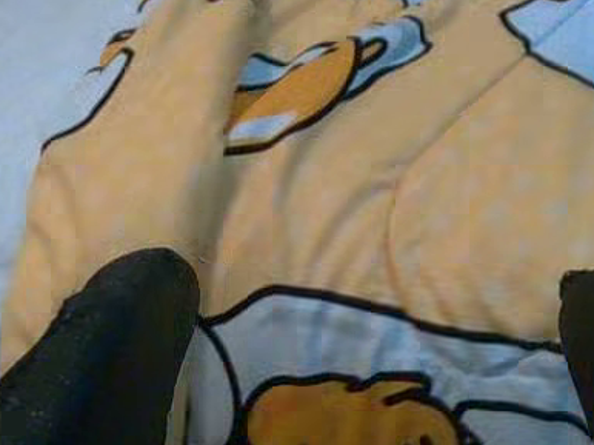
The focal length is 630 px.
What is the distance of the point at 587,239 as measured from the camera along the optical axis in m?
0.308

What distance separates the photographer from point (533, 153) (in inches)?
13.63

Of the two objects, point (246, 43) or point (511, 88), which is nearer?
point (511, 88)

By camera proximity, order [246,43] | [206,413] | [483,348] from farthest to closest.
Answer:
[246,43]
[206,413]
[483,348]

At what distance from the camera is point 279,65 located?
0.453 m

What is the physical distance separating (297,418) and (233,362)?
49 mm

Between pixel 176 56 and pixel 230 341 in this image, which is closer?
pixel 230 341

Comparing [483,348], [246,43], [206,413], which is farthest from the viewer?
[246,43]

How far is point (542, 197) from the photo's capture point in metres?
0.327

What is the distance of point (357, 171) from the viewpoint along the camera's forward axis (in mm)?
366

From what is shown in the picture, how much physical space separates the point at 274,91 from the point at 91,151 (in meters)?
0.121

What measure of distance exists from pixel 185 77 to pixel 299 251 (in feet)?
0.466

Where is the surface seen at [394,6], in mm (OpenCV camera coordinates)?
(76, -168, 486)

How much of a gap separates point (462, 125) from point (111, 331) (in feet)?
1.086

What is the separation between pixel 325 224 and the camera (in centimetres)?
35.3

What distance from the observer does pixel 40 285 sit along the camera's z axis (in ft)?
1.196

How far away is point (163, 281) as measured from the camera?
0.291 ft

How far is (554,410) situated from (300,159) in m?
0.197

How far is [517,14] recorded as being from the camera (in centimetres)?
43.7

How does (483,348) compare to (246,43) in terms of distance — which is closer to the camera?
(483,348)

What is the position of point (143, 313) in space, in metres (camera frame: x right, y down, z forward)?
(-0.019, 0.011, 0.079)

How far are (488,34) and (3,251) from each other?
367 millimetres

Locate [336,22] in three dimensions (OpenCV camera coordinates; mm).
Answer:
(31, -155, 484)
